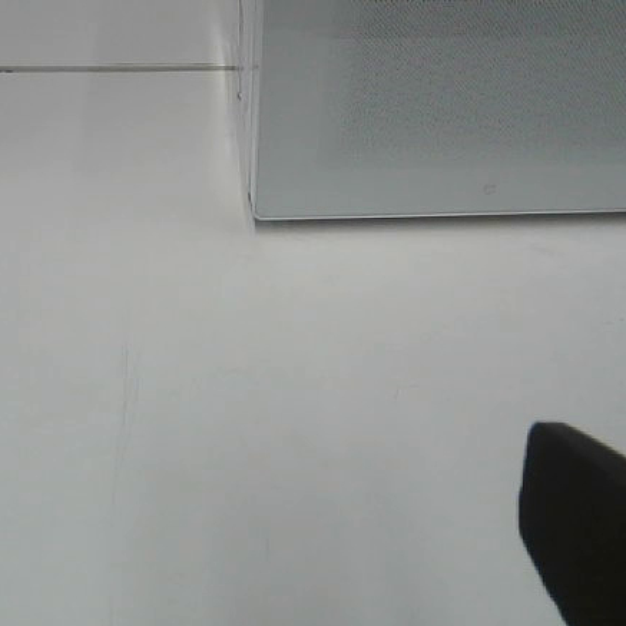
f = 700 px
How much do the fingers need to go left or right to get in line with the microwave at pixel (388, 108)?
About 10.3 centimetres right.
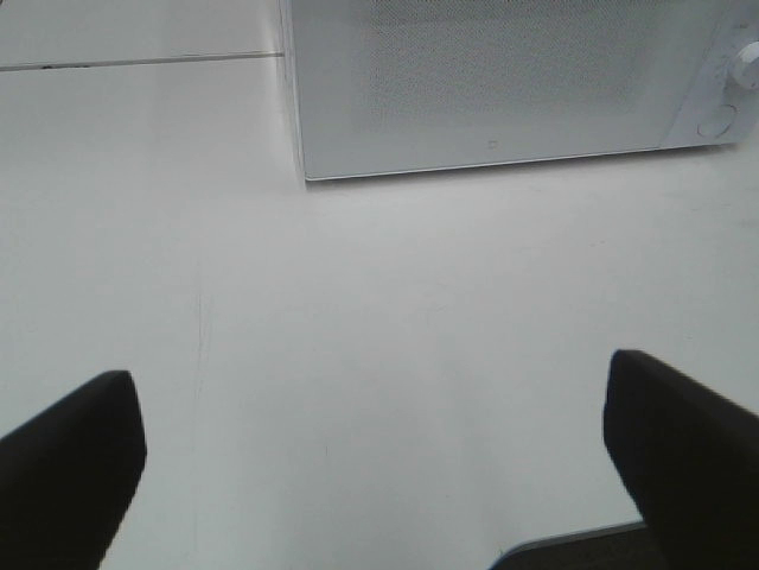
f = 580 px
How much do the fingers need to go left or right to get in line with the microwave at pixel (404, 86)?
About 2.9 centimetres right.
